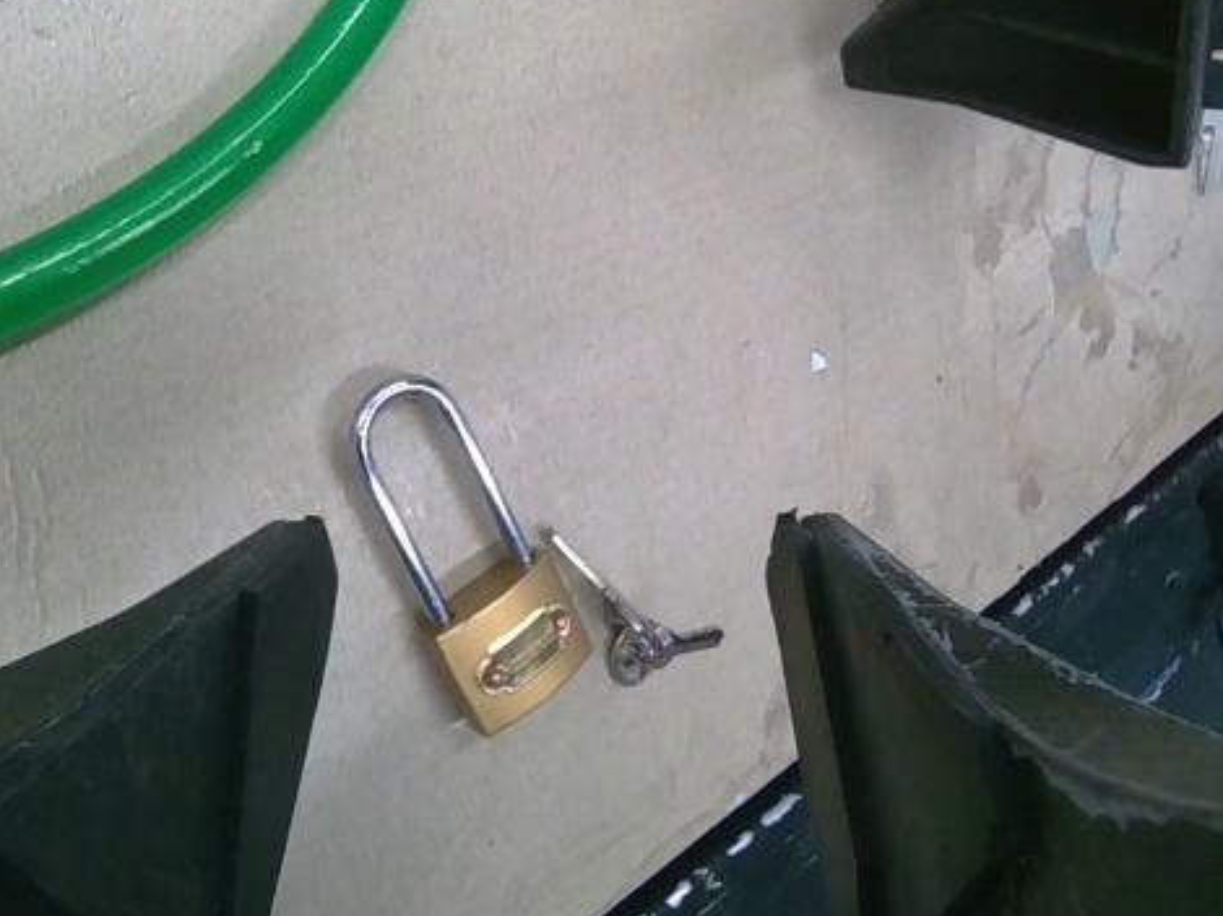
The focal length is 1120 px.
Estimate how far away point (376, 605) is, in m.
0.216
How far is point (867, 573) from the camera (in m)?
0.118
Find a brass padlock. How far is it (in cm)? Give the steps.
Position in the image: (513, 644)
Opposite edges: (391, 384), (540, 702)
Size in pixels = sqrt((540 - 391)^2 + (702 - 384)^2) = 351 px
True size: about 7.1 cm
Depth = focal length * true size / size in pixels = 1120 * 7.1 / 351 = 22.7 cm
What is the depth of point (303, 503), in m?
0.207
